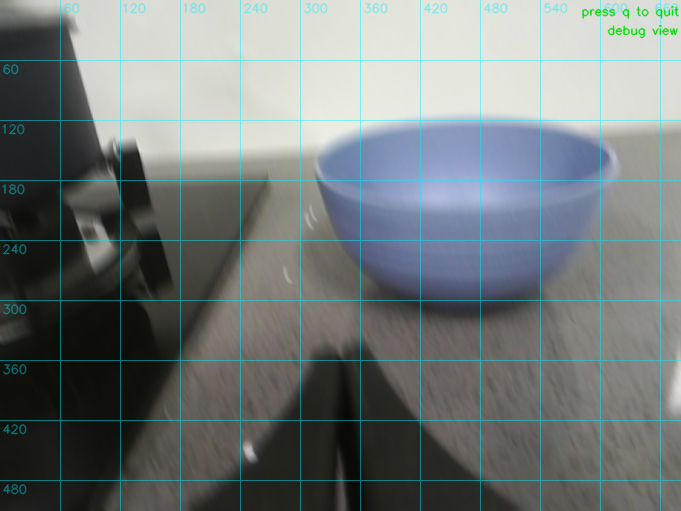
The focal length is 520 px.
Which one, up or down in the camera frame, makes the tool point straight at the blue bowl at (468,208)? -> up
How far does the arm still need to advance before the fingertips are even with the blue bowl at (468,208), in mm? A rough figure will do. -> 98 millimetres
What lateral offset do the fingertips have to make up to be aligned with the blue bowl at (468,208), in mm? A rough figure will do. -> right 50 millimetres
